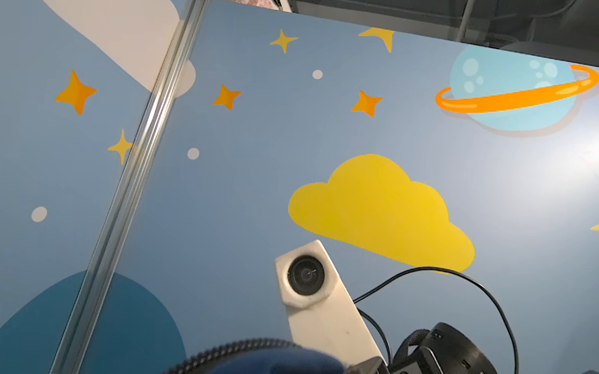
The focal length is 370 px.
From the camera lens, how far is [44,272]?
689mm

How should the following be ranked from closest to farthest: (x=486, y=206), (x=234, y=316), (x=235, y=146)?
(x=486, y=206)
(x=234, y=316)
(x=235, y=146)

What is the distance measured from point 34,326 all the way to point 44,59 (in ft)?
1.386

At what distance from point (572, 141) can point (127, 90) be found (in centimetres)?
85.6

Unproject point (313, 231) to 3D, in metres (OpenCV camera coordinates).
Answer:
(0.031, 0.081, 0.728)

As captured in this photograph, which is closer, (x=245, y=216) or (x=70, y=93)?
(x=70, y=93)

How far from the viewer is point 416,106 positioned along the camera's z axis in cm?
72.6

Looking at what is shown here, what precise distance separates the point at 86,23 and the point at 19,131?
190mm

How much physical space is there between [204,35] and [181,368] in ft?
2.858

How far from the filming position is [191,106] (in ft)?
2.740

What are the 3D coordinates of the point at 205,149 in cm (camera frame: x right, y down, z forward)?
(-19.5, -7.3, 80.9)

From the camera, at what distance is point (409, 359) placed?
221 mm

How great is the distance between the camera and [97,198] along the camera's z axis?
762mm

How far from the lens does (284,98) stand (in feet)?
2.595

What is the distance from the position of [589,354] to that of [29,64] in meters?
0.970

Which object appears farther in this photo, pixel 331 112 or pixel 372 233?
pixel 331 112

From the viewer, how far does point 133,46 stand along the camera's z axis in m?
0.745

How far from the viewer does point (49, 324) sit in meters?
0.726

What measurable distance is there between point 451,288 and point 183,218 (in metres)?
0.537

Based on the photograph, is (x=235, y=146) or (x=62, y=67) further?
(x=235, y=146)

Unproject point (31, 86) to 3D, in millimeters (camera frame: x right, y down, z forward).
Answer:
(-389, -139, 583)

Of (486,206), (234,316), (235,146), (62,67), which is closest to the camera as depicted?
(62,67)

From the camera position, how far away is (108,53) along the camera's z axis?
693 millimetres
